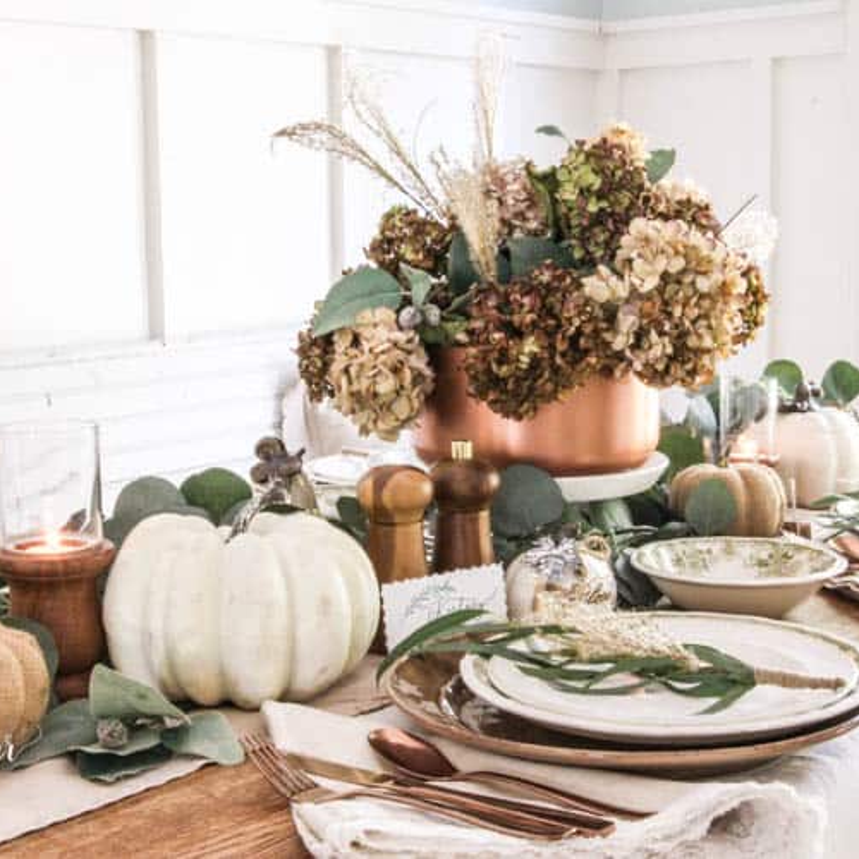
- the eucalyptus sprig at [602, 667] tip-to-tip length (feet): 0.8
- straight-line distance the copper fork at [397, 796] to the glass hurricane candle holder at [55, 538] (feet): 1.0
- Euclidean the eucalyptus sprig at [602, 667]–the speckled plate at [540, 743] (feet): 0.2
